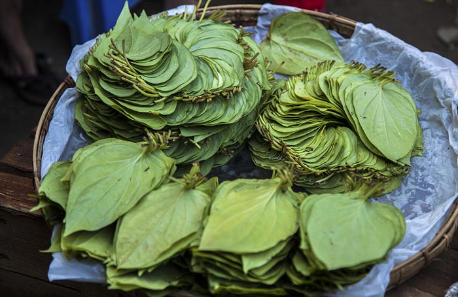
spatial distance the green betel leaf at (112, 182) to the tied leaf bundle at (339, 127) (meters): 0.33
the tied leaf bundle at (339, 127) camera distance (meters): 1.03
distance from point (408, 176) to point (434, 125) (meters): 0.09
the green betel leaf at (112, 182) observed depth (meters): 0.88
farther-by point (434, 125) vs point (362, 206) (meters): 0.23
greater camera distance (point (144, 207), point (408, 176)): point (408, 176)
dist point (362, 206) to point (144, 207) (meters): 0.24
